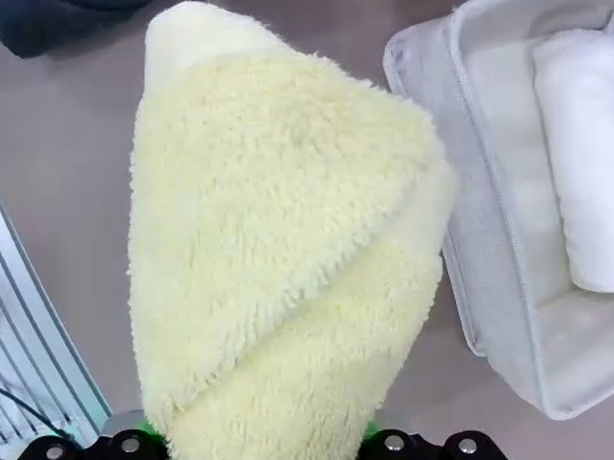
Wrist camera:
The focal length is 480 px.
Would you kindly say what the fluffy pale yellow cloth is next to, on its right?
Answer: The pale yellow cloth is next to a light-coloured fabric basket.
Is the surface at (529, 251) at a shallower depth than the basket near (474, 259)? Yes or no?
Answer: no
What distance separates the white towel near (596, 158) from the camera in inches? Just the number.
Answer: 11.8
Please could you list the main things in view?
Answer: Pale yellow cloth, basket, white roll, dark item, metal frame, gripper fingers
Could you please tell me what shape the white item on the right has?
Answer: It is shaped like a rolled-up cylinder.
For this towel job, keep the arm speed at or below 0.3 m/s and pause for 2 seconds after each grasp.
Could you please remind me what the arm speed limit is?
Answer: 0.3 m/s
